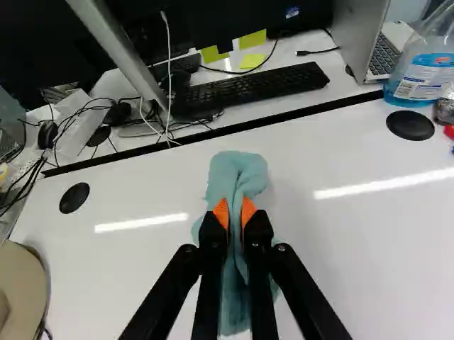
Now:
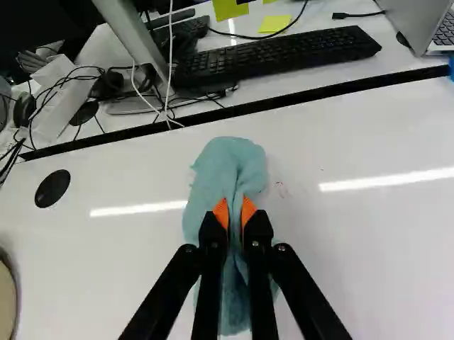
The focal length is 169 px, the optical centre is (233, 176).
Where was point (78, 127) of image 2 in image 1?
[94, 147]
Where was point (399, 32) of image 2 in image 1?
[347, 64]
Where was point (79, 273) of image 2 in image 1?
[101, 261]
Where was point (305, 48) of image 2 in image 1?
[273, 82]
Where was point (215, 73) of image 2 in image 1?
[204, 103]
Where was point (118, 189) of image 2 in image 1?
[129, 196]
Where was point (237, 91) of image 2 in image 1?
[222, 116]
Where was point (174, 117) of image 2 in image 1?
[173, 138]
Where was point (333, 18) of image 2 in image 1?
[297, 55]
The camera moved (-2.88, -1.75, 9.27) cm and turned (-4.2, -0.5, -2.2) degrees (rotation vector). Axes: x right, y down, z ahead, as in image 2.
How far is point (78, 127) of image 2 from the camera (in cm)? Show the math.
Match in image 1: (94, 147)
Lens distortion: small
Corrected for the turn = (94, 147) rotated by (4.2, 0.5, 2.2) degrees = (96, 129)
Parallax in x = 96 - 78 = 18 px
Pixels from centre = 96 - 233 = -137 px
Depth = (focal length * move right - pixels from centre * move ahead) / parallax = (169 * (-2.88) - (-137) * 9.27) / 18 = (-486.72 - (-1269.99)) / 18 = 783.27 / 18 = 43.5 cm
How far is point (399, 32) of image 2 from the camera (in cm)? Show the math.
Match in image 1: (347, 64)
Lens distortion: too large to triangulate
Depth ~ 36.7 cm
